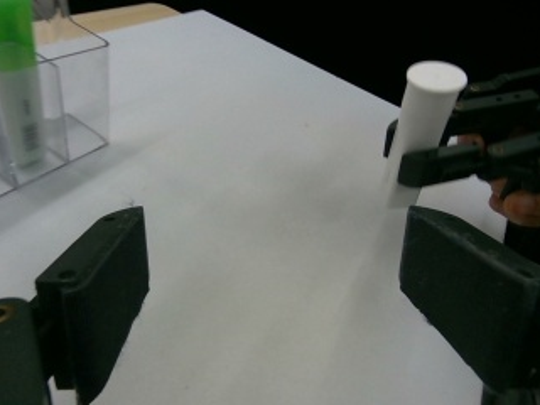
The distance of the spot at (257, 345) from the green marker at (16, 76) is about 20.8 cm.
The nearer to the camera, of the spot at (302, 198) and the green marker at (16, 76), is the green marker at (16, 76).
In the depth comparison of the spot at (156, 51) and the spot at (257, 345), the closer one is the spot at (257, 345).
